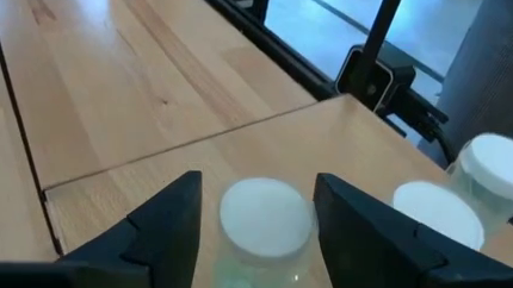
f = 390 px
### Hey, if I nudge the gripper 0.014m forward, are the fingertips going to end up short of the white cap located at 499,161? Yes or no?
yes

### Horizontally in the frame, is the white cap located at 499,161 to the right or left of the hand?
right

